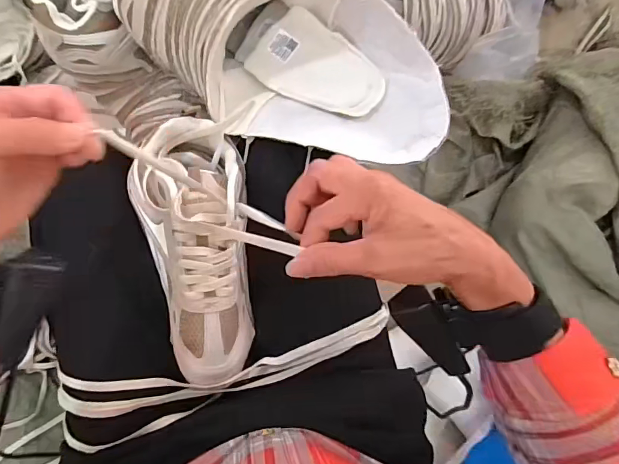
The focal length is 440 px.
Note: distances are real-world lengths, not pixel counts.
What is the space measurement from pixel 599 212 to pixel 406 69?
0.410 metres

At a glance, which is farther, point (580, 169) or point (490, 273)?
point (580, 169)

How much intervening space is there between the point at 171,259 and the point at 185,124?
13.0 centimetres

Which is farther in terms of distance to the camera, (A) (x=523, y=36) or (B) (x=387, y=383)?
(A) (x=523, y=36)

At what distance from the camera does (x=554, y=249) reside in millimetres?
668

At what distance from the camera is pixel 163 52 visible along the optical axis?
446 mm

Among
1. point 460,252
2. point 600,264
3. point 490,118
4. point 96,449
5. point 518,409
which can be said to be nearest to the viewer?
point 460,252

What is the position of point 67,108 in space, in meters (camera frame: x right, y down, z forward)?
(-0.144, -0.073, 0.247)

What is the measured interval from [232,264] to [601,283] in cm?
55.2

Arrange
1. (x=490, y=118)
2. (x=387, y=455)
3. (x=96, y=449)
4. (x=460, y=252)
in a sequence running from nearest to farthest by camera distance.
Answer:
(x=460, y=252)
(x=96, y=449)
(x=387, y=455)
(x=490, y=118)

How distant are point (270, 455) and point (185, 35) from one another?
0.380 m

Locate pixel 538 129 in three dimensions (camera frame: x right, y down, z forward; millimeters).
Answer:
(388, -176, 812)

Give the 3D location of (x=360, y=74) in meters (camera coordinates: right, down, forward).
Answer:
(0.046, -0.151, 0.433)

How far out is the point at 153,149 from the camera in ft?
1.320

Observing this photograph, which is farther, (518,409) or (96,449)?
(96,449)

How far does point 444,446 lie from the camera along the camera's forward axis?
748mm

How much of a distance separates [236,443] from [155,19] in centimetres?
39.9

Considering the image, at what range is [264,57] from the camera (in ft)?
1.458

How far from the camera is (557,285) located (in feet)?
2.229

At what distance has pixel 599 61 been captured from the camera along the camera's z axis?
33.49 inches

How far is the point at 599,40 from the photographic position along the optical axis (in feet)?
3.087

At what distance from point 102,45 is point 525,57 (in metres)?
0.704

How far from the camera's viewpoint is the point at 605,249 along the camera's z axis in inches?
25.94
